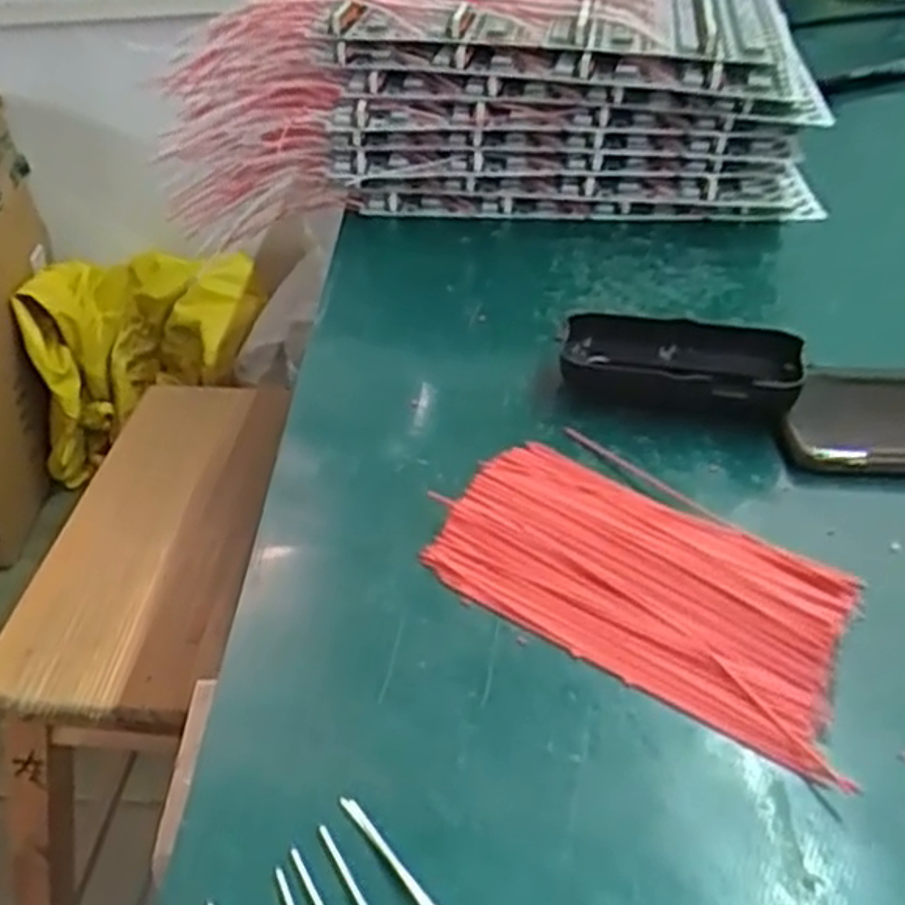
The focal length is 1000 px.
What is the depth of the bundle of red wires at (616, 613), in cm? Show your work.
Endpoints: (422, 555), (854, 785)
Physical size ≈ 18.3 cm
Apparent size = √((854 − 422)² + (785 − 555)²) = 489 px
Depth = focal length × physical size ÷ apparent size = 1000 × 18.3 ÷ 489 = 37.4 cm
